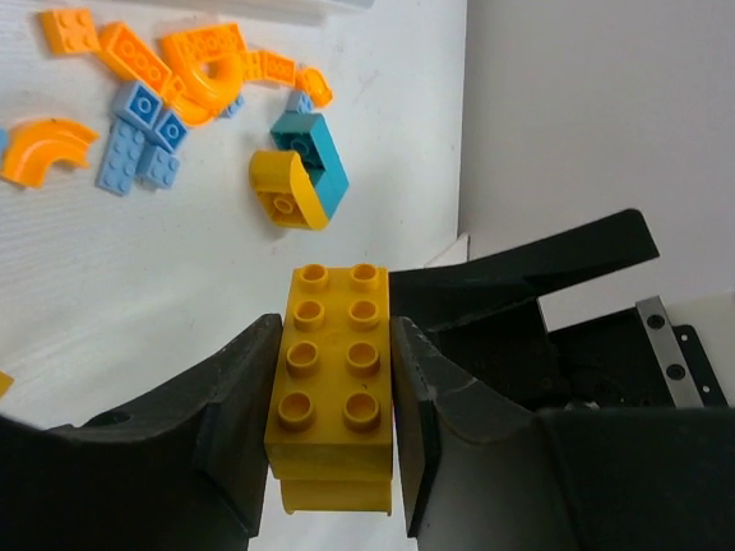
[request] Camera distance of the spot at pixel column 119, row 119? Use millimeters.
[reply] approx. 225 millimeters
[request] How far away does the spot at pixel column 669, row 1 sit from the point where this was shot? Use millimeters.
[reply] approx. 592 millimeters
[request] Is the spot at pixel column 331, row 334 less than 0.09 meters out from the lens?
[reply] no
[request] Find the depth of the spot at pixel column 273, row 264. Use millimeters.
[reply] approx. 353 millimeters
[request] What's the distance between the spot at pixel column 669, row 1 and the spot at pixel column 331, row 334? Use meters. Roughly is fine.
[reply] approx. 0.68 meters
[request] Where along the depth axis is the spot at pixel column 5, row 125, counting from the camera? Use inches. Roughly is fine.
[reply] approx. 7 inches
